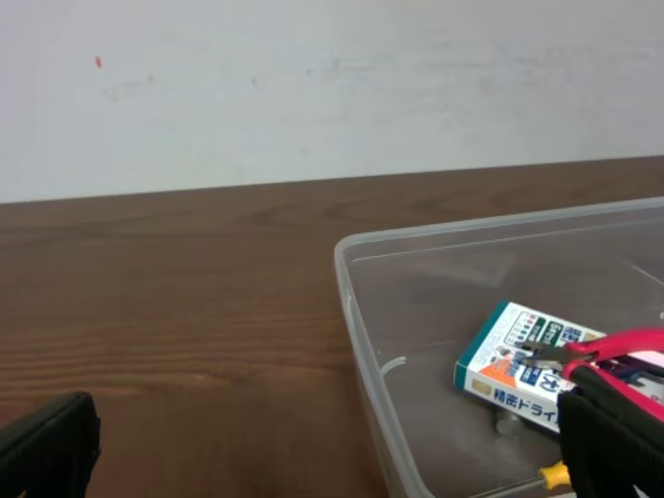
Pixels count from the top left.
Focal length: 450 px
pliers (x, y): column 639, row 345
range to the spot at pixel column 98, row 162: 0.59 m
the pale wall at column 311, row 83 depth value: 0.56 m
depth to the spot at pixel column 285, row 78: 0.56 m
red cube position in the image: not found
